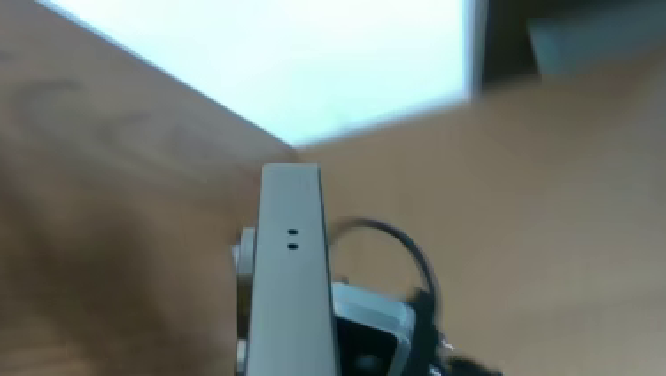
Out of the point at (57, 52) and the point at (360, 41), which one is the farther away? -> The point at (360, 41).
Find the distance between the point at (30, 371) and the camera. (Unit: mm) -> Close to 355 millimetres.
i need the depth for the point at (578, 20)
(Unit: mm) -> It's about 1106 millimetres away.
